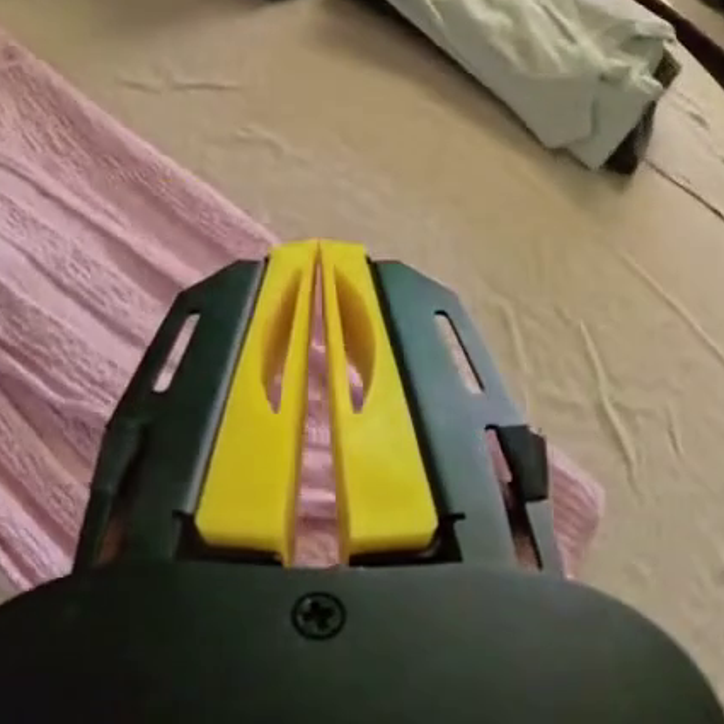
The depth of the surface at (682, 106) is 20 inches.
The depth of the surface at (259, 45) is 13 inches.
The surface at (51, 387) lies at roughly 8 inches from the camera.
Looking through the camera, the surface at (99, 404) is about 8 inches away.
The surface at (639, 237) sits 15 inches from the camera.
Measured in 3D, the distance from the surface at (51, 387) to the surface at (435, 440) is 8 inches.
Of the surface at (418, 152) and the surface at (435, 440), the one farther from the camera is the surface at (418, 152).
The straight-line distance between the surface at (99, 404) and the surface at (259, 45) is 13 inches.
